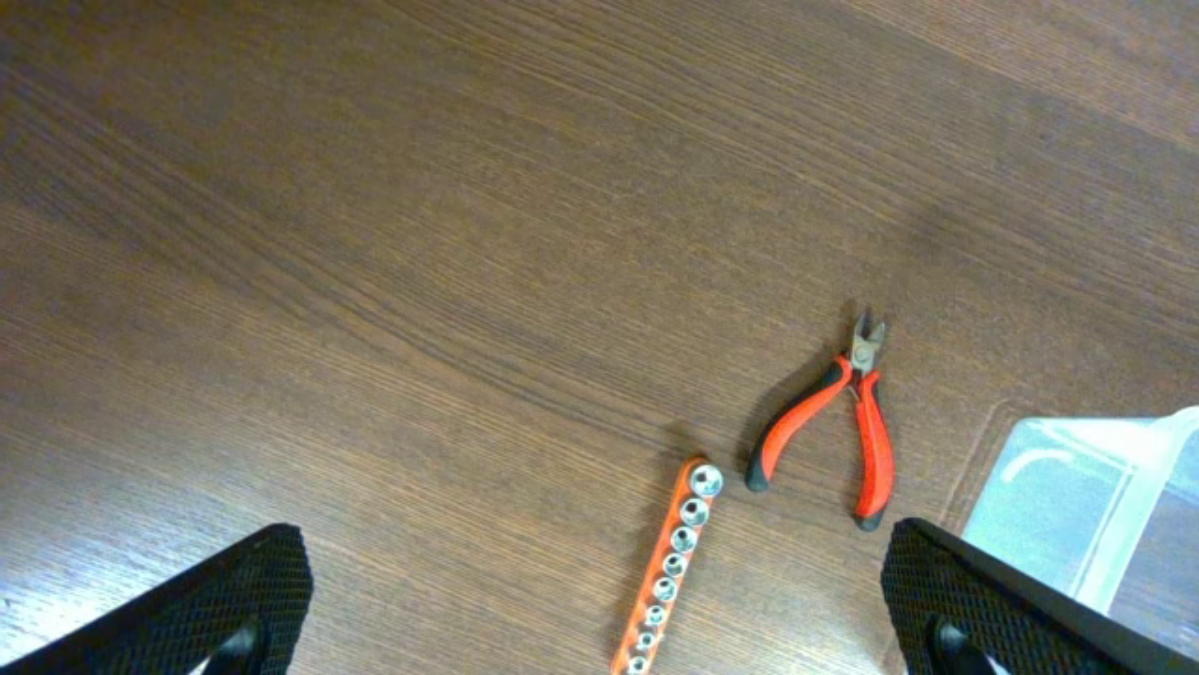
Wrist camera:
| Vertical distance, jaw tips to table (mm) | 223 |
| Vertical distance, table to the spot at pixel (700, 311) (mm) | 0 |
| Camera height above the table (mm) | 321 |
